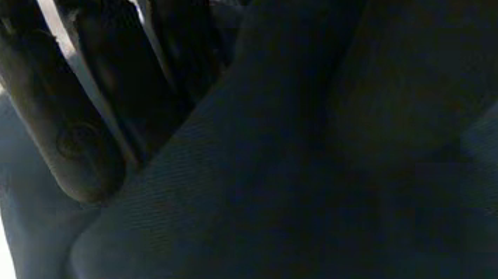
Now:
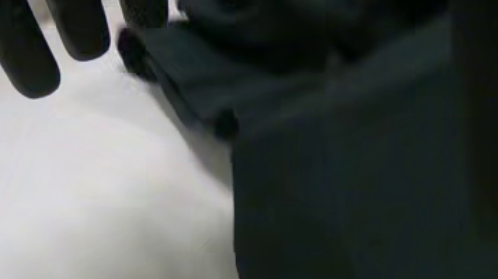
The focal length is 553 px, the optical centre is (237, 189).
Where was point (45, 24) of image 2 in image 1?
hidden
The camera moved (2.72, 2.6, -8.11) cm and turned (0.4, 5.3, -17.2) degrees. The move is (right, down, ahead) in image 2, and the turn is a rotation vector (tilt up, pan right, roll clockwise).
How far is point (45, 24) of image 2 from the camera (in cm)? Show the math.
In image 1: hidden, so can't triangulate
Depth: about 64.6 cm
